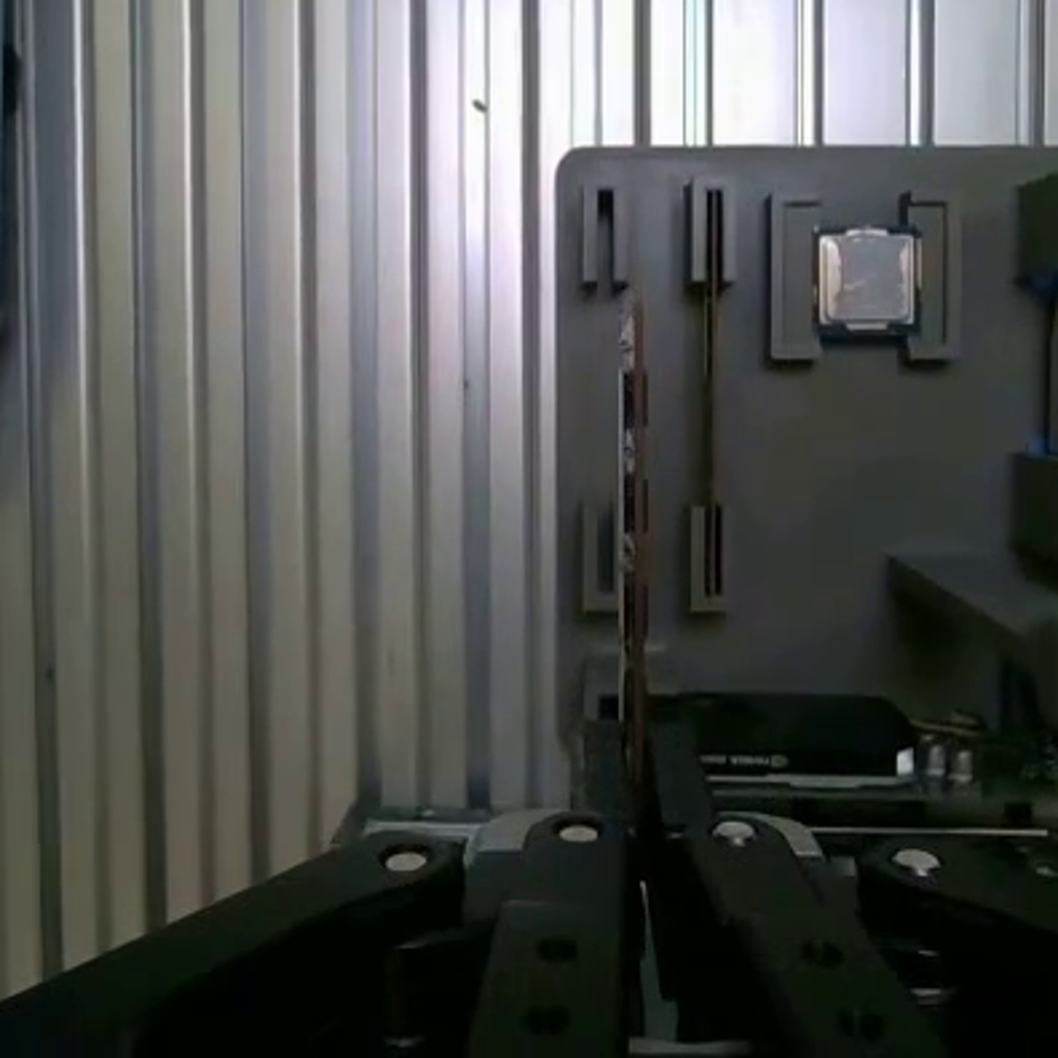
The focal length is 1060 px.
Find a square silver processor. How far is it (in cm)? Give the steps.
Location: (866, 266)
Edges: (867, 229), (867, 330)
Span in the image = 330 - 229 = 101 px
True span ≈ 3.4 cm
Distance from the camera = focal length × true span / span in the image = 1060 × 3.4 / 101 = 35.7 cm
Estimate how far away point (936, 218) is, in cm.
36.1
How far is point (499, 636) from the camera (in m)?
0.38
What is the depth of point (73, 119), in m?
0.38
